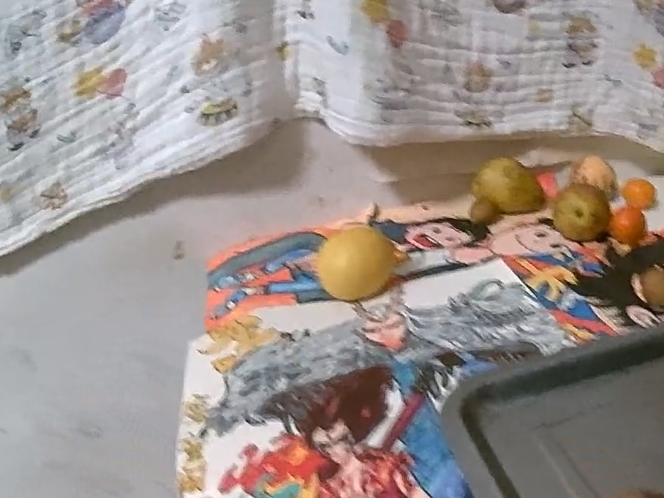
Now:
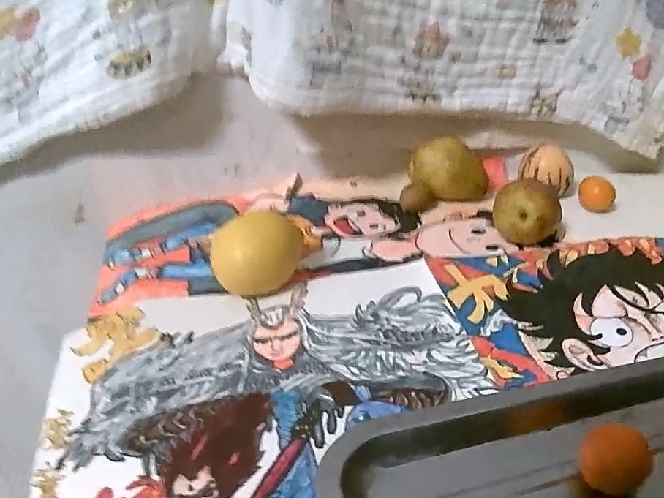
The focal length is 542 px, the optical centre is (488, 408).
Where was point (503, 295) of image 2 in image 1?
[572, 280]
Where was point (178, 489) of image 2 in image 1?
[317, 439]
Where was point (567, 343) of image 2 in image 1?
[631, 310]
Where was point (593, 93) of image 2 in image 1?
[622, 105]
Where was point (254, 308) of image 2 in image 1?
[358, 308]
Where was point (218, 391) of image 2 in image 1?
[341, 368]
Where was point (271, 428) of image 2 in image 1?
[394, 388]
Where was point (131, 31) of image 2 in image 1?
[216, 85]
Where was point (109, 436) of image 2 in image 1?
[248, 408]
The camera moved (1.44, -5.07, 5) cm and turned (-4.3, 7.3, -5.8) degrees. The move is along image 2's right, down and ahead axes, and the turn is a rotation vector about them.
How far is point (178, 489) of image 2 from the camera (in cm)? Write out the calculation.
Match in image 1: (317, 439)
Lens distortion: too large to triangulate
Depth by eye ≈ 21.1 cm
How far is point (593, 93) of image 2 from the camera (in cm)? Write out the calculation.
Match in image 1: (622, 105)
Lens distortion: too large to triangulate
Depth by eye ≈ 44.8 cm
